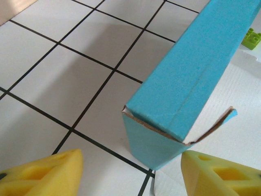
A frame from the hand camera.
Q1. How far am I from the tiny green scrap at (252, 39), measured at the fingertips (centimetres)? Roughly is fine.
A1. 30 centimeters

